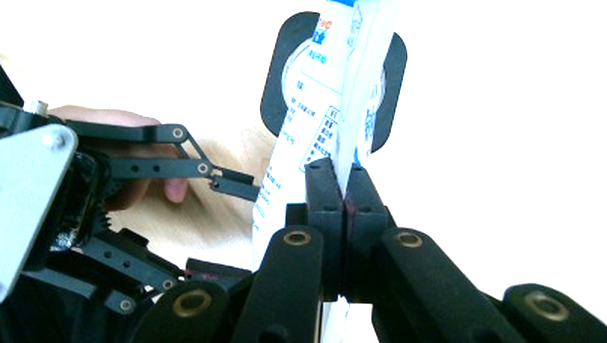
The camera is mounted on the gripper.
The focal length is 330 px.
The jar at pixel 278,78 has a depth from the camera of 18.2 cm.
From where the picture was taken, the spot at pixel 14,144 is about 10.2 cm away.
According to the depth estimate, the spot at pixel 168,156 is 17.9 cm from the camera.
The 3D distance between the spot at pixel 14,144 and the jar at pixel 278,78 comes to 11.8 cm.
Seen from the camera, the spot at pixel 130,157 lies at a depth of 17.0 cm.
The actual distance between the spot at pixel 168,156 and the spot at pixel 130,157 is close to 1.8 cm.
